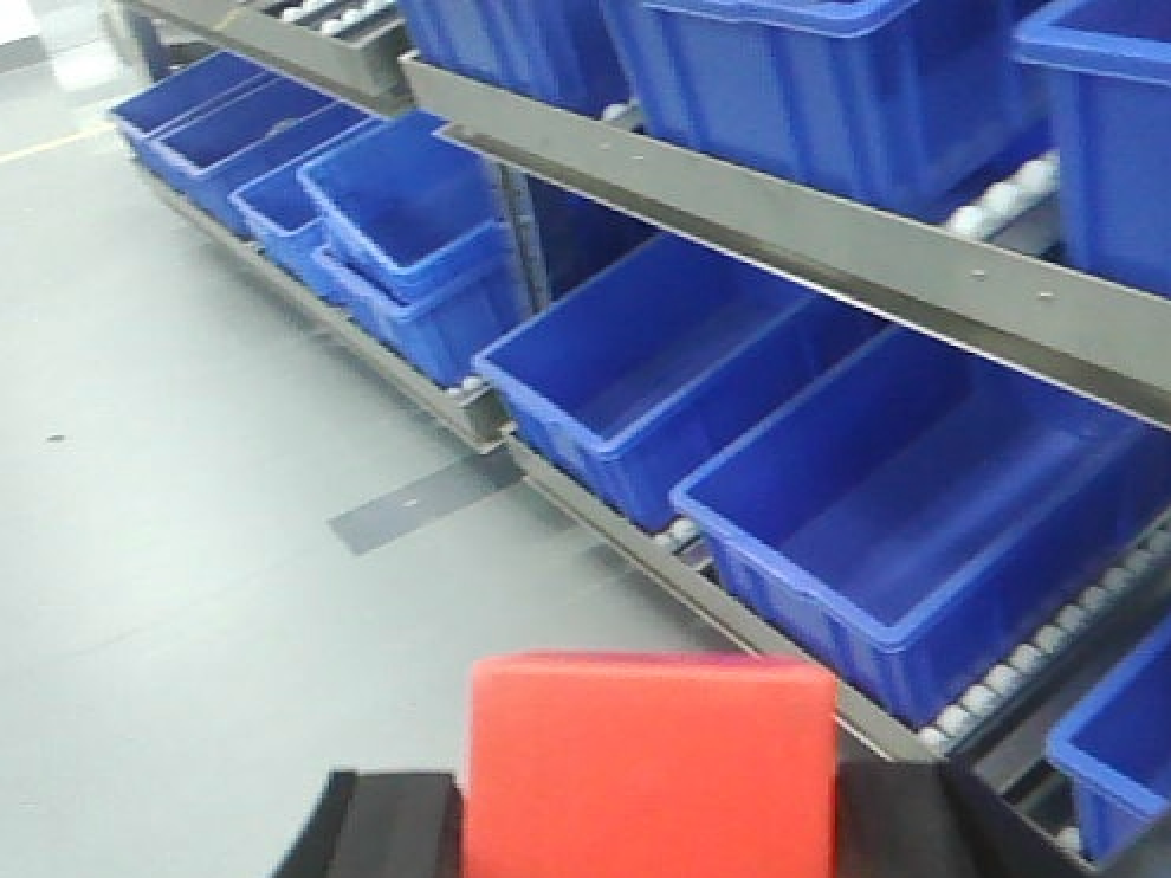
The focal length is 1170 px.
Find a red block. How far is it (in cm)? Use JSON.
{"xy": [651, 798], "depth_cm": 10.8}
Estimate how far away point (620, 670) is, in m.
0.109
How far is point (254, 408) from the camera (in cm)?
225.3
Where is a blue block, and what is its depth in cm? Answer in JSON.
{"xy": [923, 507], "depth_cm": 134.7}
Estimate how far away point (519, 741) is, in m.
0.109
